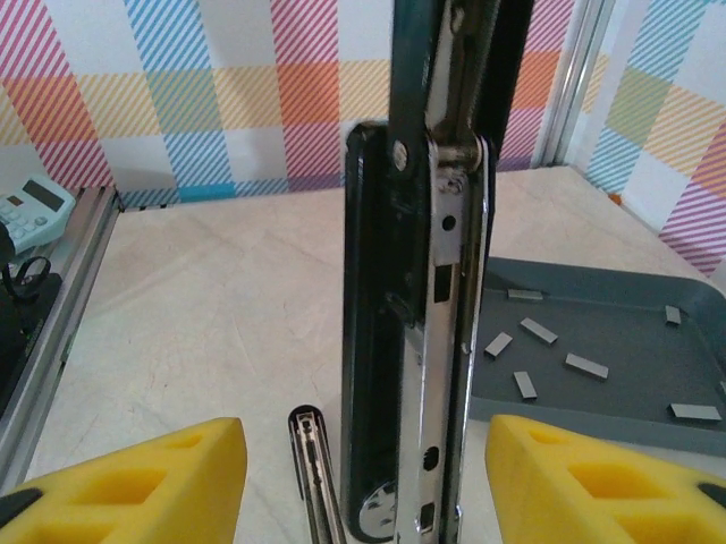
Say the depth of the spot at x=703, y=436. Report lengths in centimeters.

33 cm

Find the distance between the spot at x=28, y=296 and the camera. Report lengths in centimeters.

47 cm

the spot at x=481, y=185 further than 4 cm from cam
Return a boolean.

true

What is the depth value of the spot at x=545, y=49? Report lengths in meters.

0.68 m

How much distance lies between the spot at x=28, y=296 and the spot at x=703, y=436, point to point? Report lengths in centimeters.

63 cm

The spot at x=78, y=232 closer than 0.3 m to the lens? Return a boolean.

false

